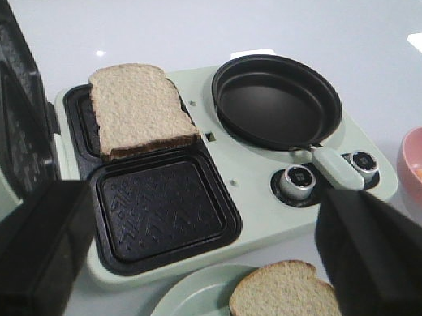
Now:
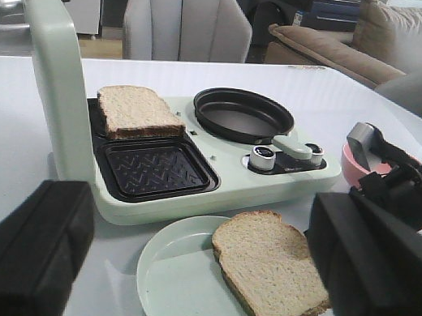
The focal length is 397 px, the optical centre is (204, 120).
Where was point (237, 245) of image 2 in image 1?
[259, 314]
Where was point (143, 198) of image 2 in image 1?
[142, 266]
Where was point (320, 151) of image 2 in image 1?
[373, 164]
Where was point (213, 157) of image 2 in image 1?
[233, 182]
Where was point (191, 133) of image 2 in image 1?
[207, 137]
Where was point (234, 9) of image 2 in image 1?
out of view
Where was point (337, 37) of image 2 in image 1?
out of view
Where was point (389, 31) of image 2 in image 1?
out of view
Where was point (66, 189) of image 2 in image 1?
on the gripper
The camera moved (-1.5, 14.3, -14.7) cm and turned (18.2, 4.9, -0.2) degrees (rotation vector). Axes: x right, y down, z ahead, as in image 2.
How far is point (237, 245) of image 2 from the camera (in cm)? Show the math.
Same point in image 1: (259, 314)
Lens distortion: small
Corrected for the turn = (259, 314) rotated by (-18.2, -4.9, 0.2) degrees = (233, 504)
Shift in y = 504 - 245 = 259 px
Pixels from centre = 504 - 120 = 384 px
Depth = (focal length · move down - pixels from centre · move ahead) / shift = (397 · 14.3 - 384 · (-14.7)) / 259 = (5677.1 - (-5644.8)) / 259 = 11321.9 / 259 = 43.7 cm
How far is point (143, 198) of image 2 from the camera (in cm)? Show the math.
Same point in image 1: (142, 266)
Lens distortion: small
Corrected for the turn = (142, 266) rotated by (-18.2, -4.9, 0.2) degrees = (89, 439)
Shift in y = 439 - 198 = 241 px
Pixels from centre = 439 - 120 = 319 px
Depth = (focal length · move down - pixels from centre · move ahead) / shift = (397 · 14.3 - 319 · (-14.7)) / 241 = (5677.1 - (-4689.3)) / 241 = 10366.4 / 241 = 43.0 cm
